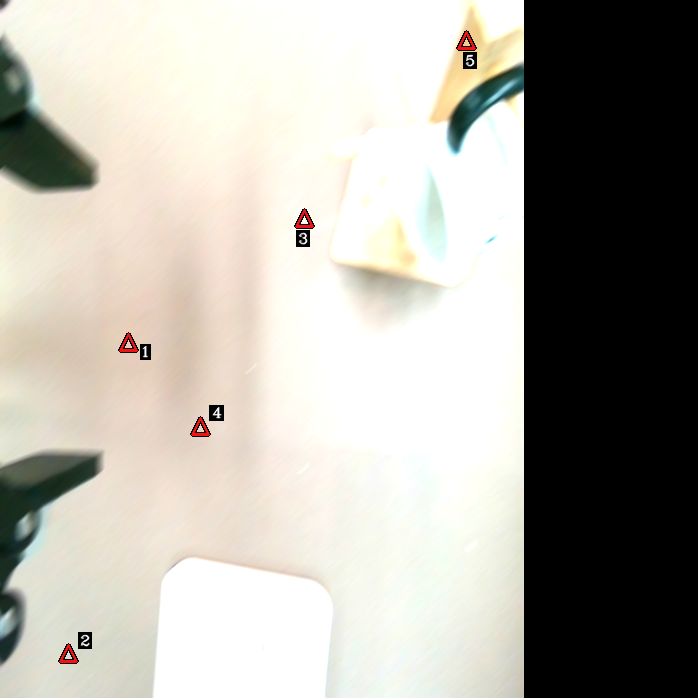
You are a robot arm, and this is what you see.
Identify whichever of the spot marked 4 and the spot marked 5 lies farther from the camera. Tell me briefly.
The spot marked 4 sits farther back.
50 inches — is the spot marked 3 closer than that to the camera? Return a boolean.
True
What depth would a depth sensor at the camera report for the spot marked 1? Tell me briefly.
The depth is 24.5 inches.
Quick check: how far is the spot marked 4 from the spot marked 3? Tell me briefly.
Looks like 12.1 inches.
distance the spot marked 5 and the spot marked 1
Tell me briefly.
Somewhere around 19.9 inches.
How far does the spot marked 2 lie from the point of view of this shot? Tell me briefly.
Close to 25.2 inches.
